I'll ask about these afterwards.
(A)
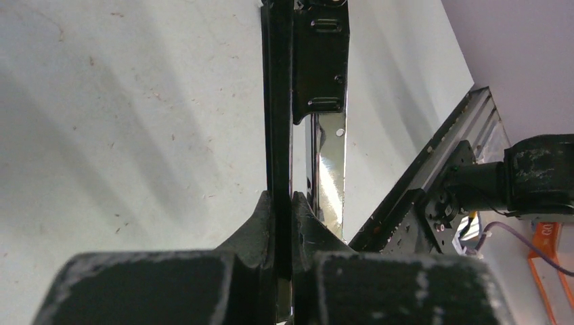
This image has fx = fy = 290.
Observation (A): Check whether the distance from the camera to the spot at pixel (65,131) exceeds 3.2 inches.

yes

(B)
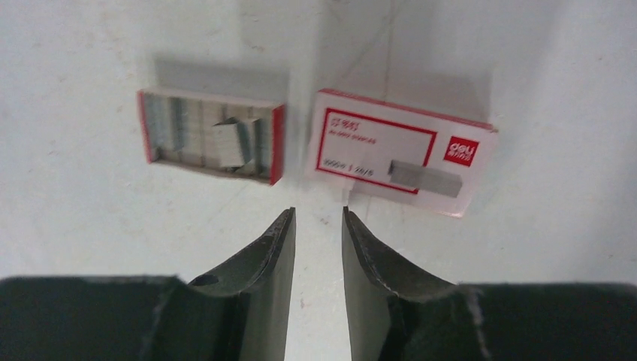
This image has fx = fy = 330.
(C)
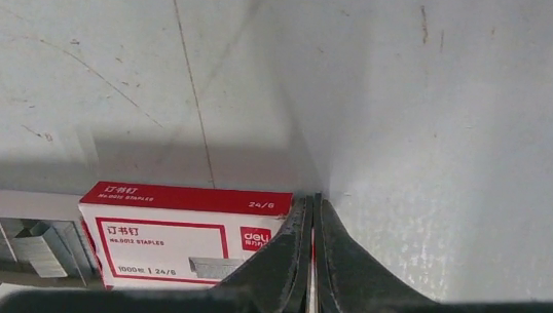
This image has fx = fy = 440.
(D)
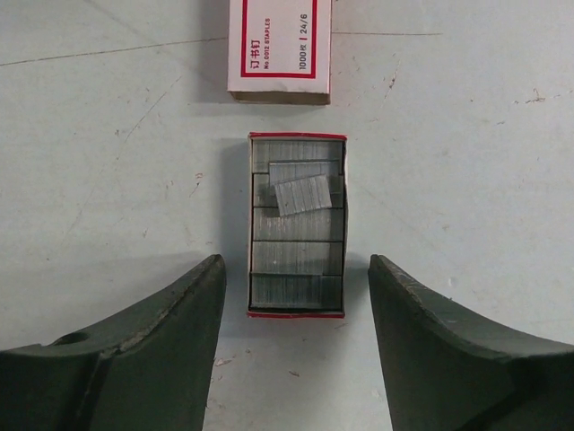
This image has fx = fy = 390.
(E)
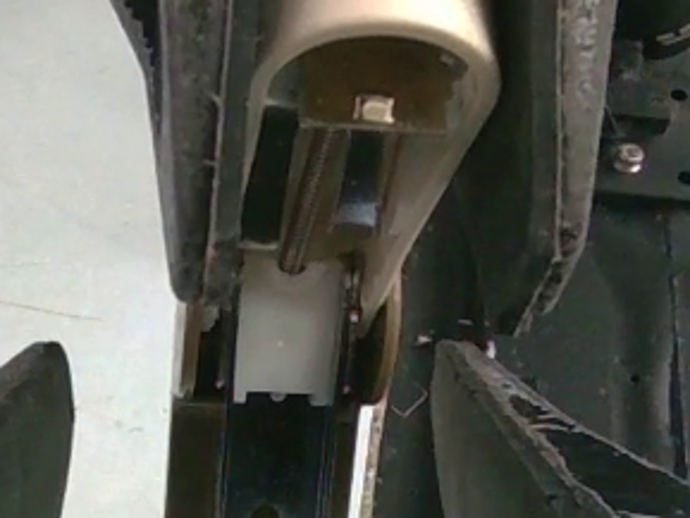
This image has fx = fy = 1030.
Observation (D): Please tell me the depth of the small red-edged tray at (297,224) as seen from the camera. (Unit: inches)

5.6

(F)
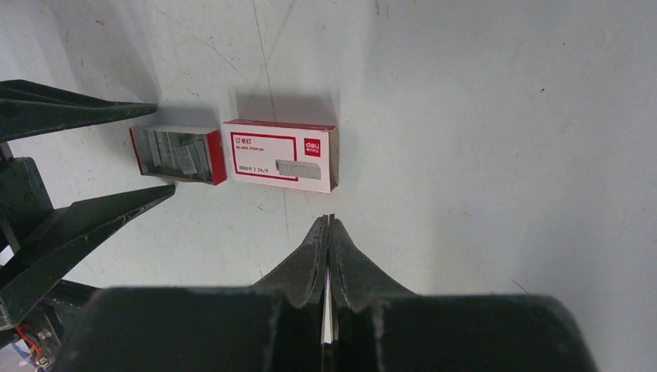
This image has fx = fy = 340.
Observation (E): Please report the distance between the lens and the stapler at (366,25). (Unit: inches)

3.1

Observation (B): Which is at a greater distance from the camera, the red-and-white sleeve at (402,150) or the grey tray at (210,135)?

grey tray

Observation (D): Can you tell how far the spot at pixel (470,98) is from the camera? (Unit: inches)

6.0

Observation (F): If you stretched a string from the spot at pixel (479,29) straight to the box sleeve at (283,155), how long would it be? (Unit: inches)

4.6

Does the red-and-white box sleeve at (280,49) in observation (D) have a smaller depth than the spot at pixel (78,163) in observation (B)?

yes

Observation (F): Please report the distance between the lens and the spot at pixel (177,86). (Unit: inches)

8.6

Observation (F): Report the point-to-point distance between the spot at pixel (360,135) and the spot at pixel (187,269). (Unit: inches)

7.9

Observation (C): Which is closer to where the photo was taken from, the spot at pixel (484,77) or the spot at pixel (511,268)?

spot at pixel (484,77)

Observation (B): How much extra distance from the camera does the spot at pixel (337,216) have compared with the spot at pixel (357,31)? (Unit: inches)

1.3

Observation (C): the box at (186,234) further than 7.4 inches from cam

no

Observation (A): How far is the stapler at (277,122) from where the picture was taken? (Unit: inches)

4.1

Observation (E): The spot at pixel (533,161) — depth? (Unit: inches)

3.4

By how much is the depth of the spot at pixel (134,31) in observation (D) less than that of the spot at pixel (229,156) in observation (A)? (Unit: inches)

2.3

